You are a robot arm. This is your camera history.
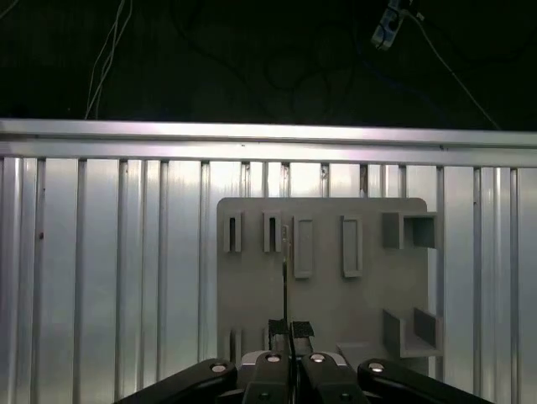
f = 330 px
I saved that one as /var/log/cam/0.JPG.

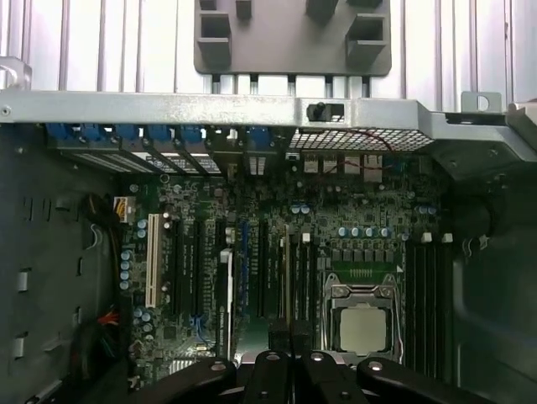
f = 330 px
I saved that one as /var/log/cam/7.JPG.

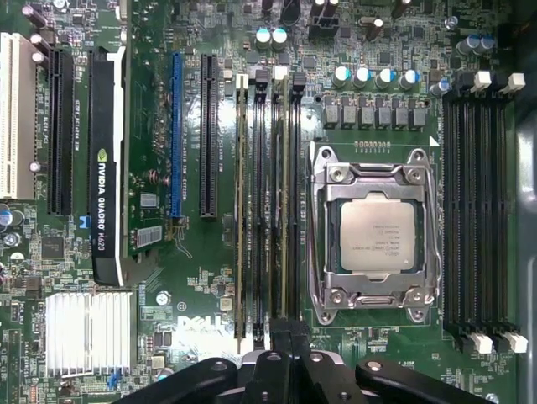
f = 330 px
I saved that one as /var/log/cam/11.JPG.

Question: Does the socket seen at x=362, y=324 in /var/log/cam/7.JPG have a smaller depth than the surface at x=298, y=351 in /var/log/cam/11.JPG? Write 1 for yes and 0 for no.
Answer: 0

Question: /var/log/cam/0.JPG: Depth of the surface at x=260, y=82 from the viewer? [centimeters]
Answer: About 116.4 cm.

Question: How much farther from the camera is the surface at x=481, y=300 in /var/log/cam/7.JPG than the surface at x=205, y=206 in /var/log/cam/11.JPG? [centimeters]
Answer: 10.2 cm.

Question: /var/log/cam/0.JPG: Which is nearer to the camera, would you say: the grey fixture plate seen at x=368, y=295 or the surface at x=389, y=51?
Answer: The grey fixture plate seen at x=368, y=295.

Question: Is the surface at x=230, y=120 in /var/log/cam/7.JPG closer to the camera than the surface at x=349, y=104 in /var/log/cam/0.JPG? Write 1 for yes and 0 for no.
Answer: 1

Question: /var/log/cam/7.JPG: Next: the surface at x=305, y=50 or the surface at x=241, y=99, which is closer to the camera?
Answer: The surface at x=241, y=99.

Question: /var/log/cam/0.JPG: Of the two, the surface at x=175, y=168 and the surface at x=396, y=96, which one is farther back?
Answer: The surface at x=396, y=96.

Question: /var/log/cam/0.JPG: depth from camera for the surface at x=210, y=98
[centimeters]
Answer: About 115.4 cm.

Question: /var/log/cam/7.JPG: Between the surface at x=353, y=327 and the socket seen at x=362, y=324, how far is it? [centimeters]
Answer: About 0.9 cm.

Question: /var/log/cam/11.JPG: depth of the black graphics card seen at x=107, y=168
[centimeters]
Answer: About 11.9 cm.

